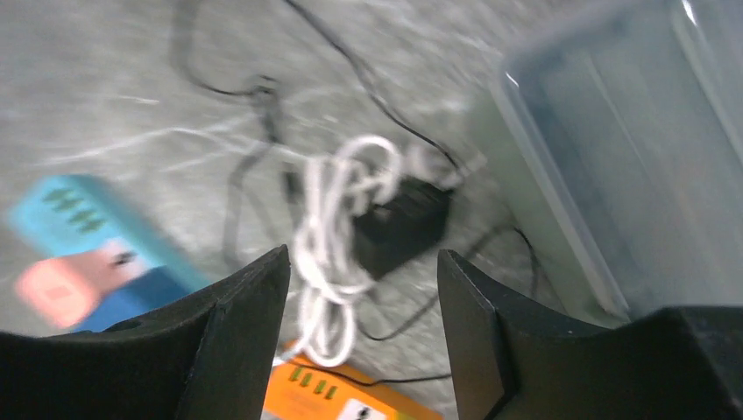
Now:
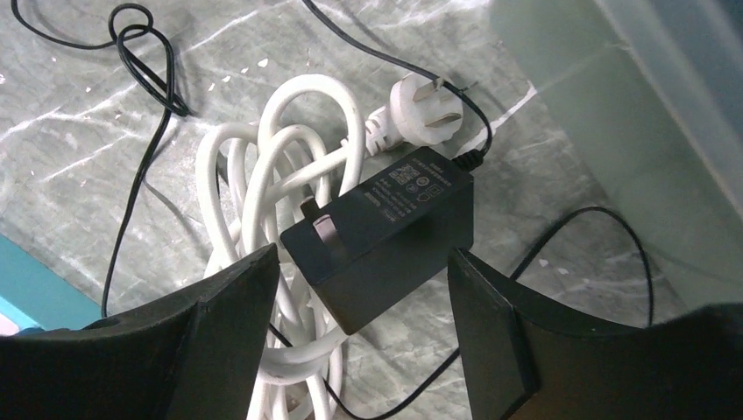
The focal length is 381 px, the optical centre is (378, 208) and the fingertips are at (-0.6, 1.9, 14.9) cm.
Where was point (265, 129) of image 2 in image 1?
[343, 162]
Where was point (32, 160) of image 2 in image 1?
[160, 156]
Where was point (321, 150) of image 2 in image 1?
[366, 176]
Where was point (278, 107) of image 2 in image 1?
[353, 150]
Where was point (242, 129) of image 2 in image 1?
[330, 158]
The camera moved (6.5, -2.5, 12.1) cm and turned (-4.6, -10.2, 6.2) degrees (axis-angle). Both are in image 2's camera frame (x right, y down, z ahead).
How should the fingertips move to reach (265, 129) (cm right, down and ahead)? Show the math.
Same point in image 1: (343, 162)
Lens distortion: small
Without the rotation = (343, 162) rotated by (4.6, 10.2, -6.2) degrees = (404, 131)
Shift in x = 404 − 265 = 139 px
Pixels from centre = 404 − 378 = 26 px
Depth = (focal length × move right − pixels from centre × move ahead) / shift = (381 × 6.5 − 26 × 12.1) / 139 = (2476.5 − 314.6) / 139 = 2161.9 / 139 = 15.6 cm
Right of the camera = (x − centre x) × depth / focal length = (265 − 378) × 15.6 / 381 = -4.6 cm
Down from the camera = (y − centre y) × depth / focal length = (129 − 208) × 15.6 / 381 = -3.2 cm
From the fingertips = (right, down, depth) − fingertips = (-4.6, -3.2, 15.6) − (-0.6, 1.9, 14.9) = (-4.0, -5.1, 0.7) cm
Between the fingers? no
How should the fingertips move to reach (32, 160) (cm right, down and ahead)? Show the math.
Same point in image 1: (160, 156)
Lens distortion: small
Without the rotation = (160, 156) rotated by (4.6, 10.2, -6.2) degrees = (235, 149)
Shift in x = 235 − 32 = 203 px
Pixels from centre = 235 − 378 = -143 px
Depth = (focal length × move right − pixels from centre × move ahead) / shift = (381 × 6.5 − (-143) × 12.1) / 203 = (2476.5 − (-1730.3)) / 203 = 4206.8 / 203 = 20.7 cm
Right of the camera ≈ -19.0 cm
Down from the camera ≈ -2.6 cm
From the fingertips = (right, down, depth) − fingertips = (-19.0, -2.6, 20.7) − (-0.6, 1.9, 14.9) = (-18.4, -4.5, 5.8) cm
Between the fingers? no
